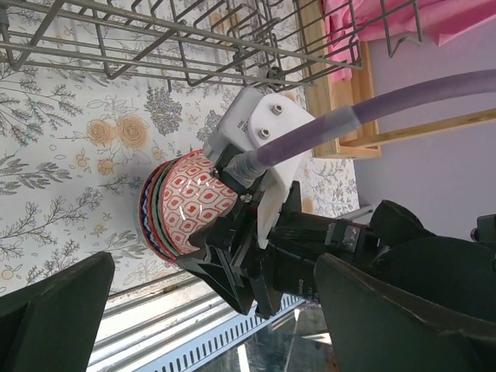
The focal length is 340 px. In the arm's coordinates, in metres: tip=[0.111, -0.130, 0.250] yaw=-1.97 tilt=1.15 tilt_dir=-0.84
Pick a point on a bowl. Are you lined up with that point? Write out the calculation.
Bowl: at (194, 198)
Spot straight below the gripper: (42, 248)
Error right in the image ≈ 0.143 m
Error up in the image ≈ 0.057 m
Image right, in the arm's axes = (cos(yaw), sin(yaw)) = (cos(-1.97), sin(-1.97)) = (-0.389, -0.921)
Image up, in the arm's axes = (-sin(yaw), cos(yaw)) = (0.921, -0.389)
Move = error right * image right + error up * image up = 0.143 * (-0.389, -0.921) + 0.057 * (0.921, -0.389) = (-0.003, -0.154) m
Goal = tip + move = (0.111, -0.130) + (-0.003, -0.154) = (0.108, -0.284) m
Length of the move = sqrt((-0.003)^2 + (-0.154)^2) = 0.154 m
Lined up (within 0.02 m)? 0.154 >= 0.02, so no
